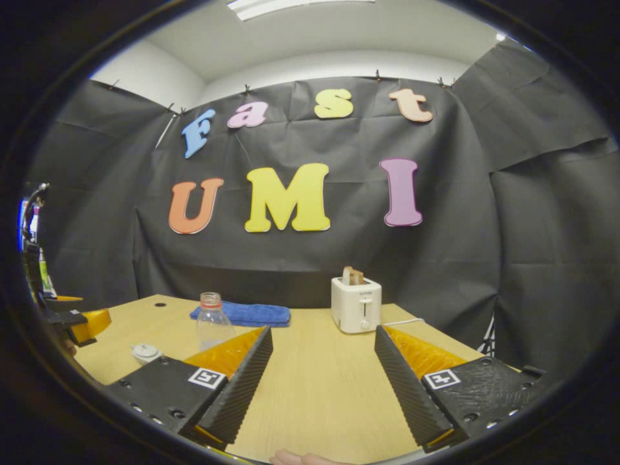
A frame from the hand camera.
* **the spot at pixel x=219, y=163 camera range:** 39in
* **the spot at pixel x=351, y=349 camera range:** 17in
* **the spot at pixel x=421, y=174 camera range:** 27in
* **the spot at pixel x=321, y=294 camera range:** 30in
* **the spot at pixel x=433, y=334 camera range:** 17in
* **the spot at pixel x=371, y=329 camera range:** 20in
